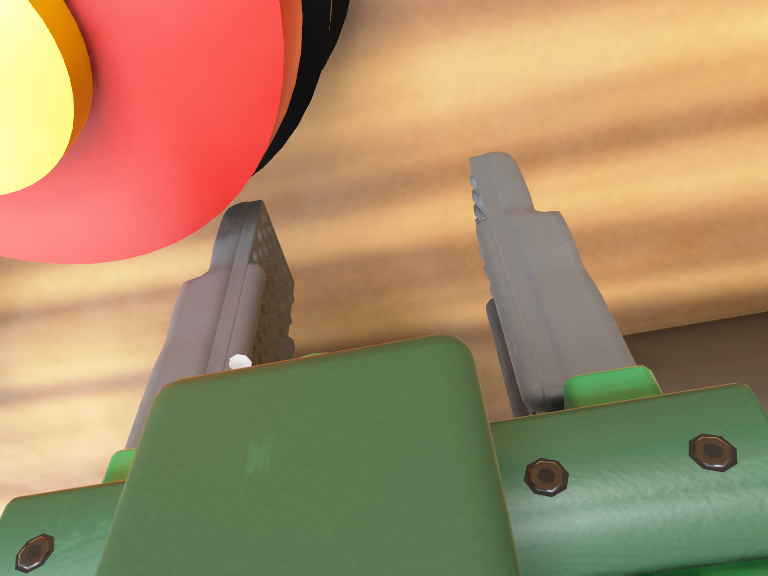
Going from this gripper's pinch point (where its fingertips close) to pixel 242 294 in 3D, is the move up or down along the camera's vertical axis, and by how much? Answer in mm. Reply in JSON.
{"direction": "down", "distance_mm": 18}

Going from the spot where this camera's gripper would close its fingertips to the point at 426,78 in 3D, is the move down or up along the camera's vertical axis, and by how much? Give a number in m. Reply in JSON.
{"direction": "up", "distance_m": 0.053}

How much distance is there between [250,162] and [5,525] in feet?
0.228

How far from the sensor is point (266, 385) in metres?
0.056

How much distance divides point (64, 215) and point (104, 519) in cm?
6.2

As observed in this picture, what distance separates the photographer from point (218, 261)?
13.3 centimetres

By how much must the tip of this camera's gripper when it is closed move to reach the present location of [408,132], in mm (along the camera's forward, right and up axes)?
(56, 11, 38)

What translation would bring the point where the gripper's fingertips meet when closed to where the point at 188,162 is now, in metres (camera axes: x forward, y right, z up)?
(-0.048, -0.033, 0.006)

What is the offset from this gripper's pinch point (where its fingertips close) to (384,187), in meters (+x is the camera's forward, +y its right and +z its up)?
(0.069, 0.002, 0.021)

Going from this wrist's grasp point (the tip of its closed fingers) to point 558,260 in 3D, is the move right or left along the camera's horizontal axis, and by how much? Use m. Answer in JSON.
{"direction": "right", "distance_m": 0.034}

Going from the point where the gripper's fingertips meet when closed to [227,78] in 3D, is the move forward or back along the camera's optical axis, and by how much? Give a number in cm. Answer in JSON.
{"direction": "back", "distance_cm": 5.6}

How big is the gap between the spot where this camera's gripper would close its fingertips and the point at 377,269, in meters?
0.094

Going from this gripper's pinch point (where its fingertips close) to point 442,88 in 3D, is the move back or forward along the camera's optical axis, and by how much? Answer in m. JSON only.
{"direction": "forward", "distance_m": 0.046}

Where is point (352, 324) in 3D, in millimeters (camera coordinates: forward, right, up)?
(270, -14, -16)

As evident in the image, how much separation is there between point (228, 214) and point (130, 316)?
0.456 ft

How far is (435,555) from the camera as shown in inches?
1.59

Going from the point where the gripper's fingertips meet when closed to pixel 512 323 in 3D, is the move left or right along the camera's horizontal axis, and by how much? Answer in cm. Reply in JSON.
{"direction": "right", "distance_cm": 2.4}

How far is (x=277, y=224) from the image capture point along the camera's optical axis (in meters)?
0.235

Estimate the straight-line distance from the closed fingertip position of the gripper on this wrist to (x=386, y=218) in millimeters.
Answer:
79

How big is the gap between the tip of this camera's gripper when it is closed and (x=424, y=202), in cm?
7.8
